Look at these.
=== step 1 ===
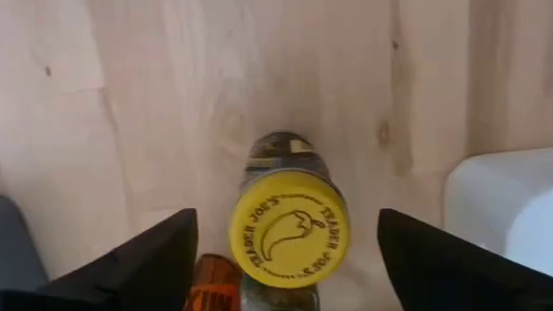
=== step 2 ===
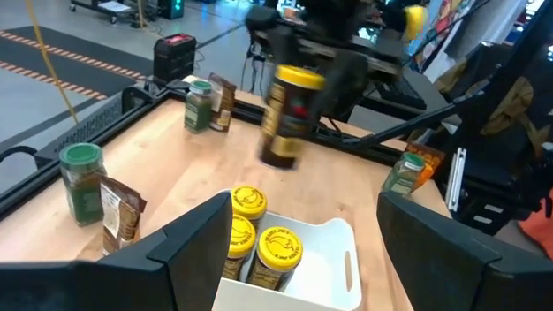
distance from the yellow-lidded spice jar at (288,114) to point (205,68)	301 centimetres
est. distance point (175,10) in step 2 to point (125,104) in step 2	437 centimetres
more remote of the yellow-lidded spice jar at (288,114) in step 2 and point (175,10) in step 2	point (175,10) in step 2
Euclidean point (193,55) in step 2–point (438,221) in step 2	304 centimetres
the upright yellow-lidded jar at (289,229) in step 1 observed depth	13 centimetres
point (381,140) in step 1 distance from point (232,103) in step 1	10 centimetres
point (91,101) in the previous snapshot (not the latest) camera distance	22 centimetres
